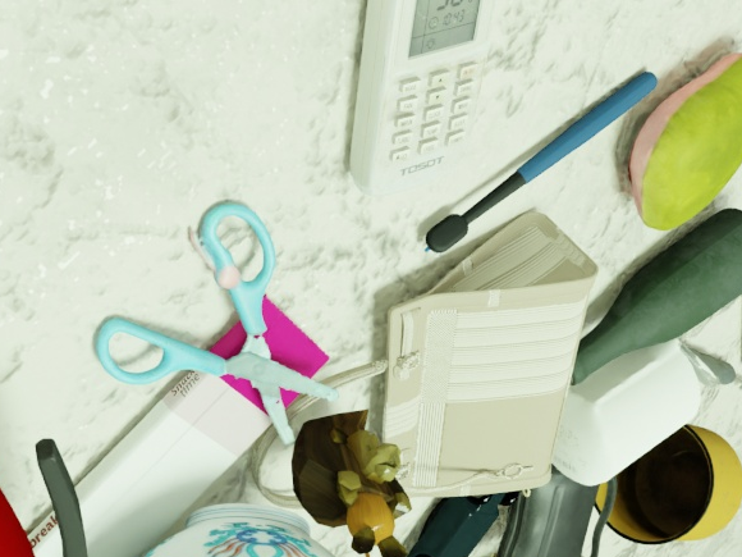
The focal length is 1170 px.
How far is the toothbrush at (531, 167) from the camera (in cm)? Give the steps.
Opposite edges: (426, 248), (657, 76)
Real size parallel to the image plane ≈ 15.3 cm
Size in the image = √((657 - 426)² + (248 - 76)²) = 288 px
Depth = focal length × real size / size in the image = 1170 × 15.3 / 288 = 62.2 cm
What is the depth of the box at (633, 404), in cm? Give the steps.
Opposite edges: (553, 464), (700, 359)
Real size parallel to the image plane ≈ 12.6 cm
Size in the image = √((700 - 553)² + (464 - 359)²) = 181 px
Depth = focal length × real size / size in the image = 1170 × 12.6 / 181 = 81.4 cm
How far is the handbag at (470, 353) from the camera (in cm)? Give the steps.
Opposite edges: (527, 210), (459, 497)
Real size parallel to the image plane ≈ 16.8 cm
Size in the image = √((527 - 459)² + (497 - 210)²) = 295 px
Depth = focal length × real size / size in the image = 1170 × 16.8 / 295 = 66.6 cm
